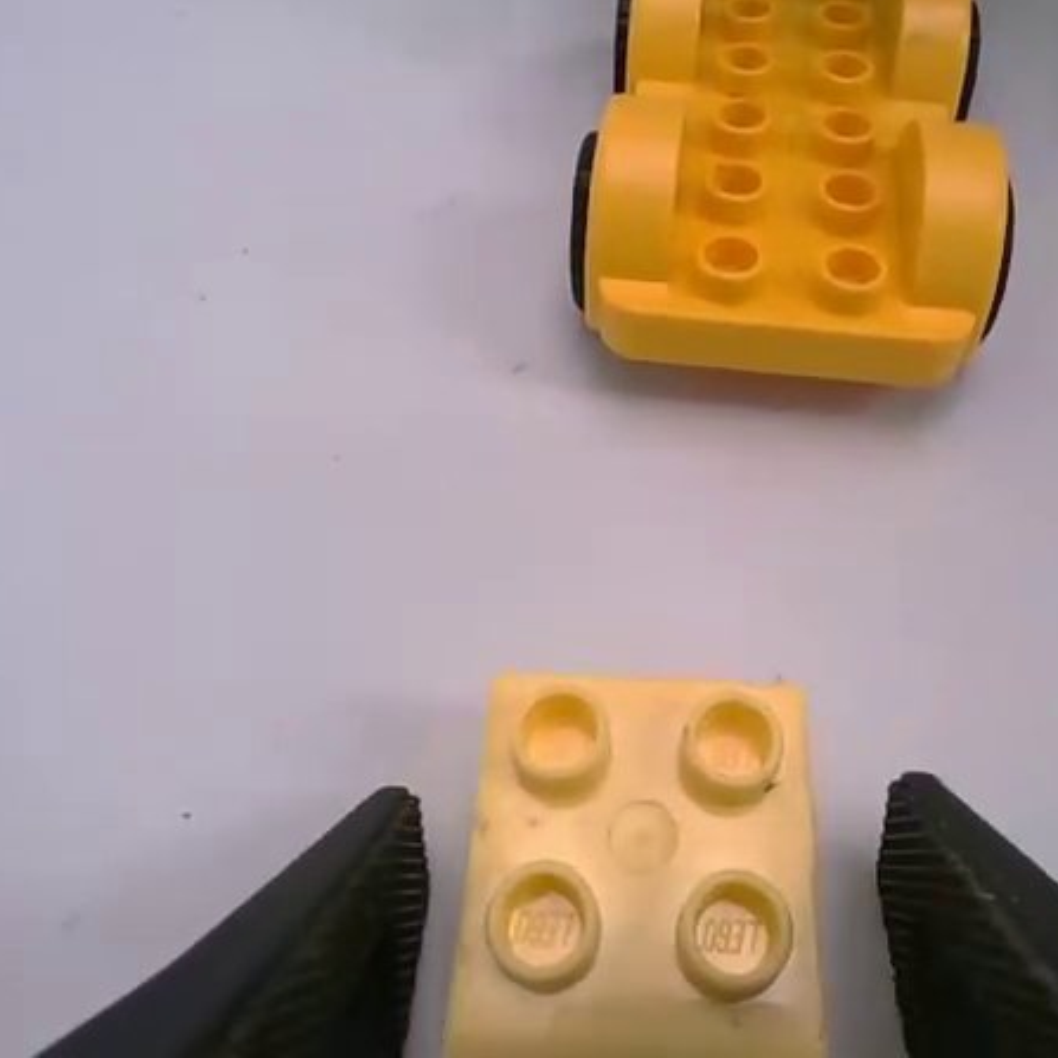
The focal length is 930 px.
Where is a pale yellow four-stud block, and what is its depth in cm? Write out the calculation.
Location: (644, 831)
Endpoints: (467, 866), (813, 866)
Apparent size = 813 - 467 = 346 px
True size: about 3.1 cm
Distance = focal length * true size / apparent size = 930 * 3.1 / 346 = 8.3 cm
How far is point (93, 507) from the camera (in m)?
0.12
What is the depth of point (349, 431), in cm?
13.4
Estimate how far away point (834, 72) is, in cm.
15.3
